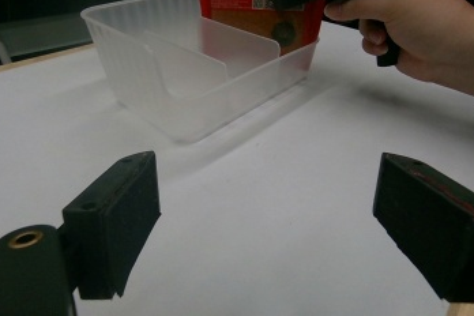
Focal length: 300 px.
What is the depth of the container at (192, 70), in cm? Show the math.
Actual size ≈ 18.5 cm
Edges: (85, 20), (265, 100)
Size in pixels = √((265 - 85)² + (100 - 20)²) = 197 px
Distance from the camera = focal length · actual size / size in pixels = 300 · 18.5 / 197 = 28.2 cm
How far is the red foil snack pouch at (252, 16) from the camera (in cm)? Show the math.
Actual size ≈ 14.2 cm
Edges: (201, 6), (317, 30)
Size in pixels = √((317 - 201)² + (30 - 6)²) = 118 px
Distance from the camera = focal length · actual size / size in pixels = 300 · 14.2 / 118 = 36.1 cm
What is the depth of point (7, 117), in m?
0.295
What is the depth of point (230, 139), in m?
0.279
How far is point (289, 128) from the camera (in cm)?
29.6
